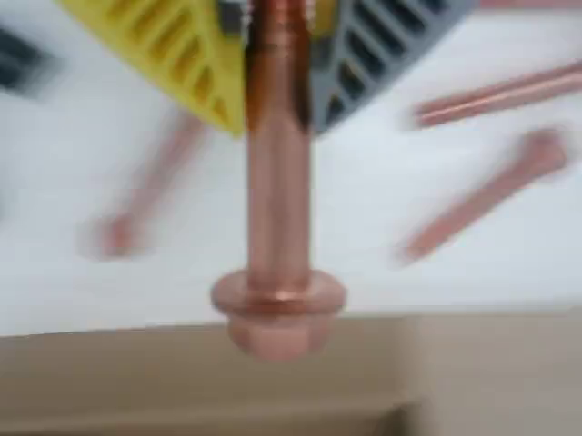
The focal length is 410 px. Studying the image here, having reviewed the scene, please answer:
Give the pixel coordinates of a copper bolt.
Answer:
[278, 227]

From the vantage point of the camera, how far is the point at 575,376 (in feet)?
0.744
